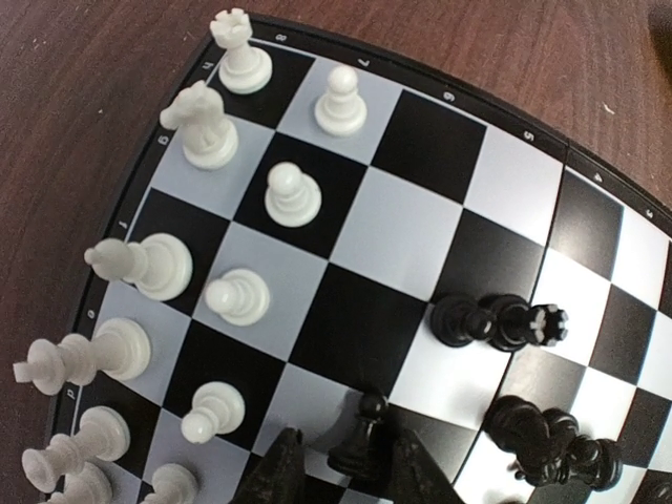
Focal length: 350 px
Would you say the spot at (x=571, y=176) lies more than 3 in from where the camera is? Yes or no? Yes
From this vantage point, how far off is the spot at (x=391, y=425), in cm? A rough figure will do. Roughly 10 cm from the viewpoint.
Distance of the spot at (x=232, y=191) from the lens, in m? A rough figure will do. Maybe 0.10 m.
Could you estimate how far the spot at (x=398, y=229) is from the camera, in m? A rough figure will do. Somewhere near 0.10 m.
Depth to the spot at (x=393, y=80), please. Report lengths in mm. Roughly 108 mm.
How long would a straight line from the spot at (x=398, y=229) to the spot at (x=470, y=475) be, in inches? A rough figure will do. That's roughly 3 in.
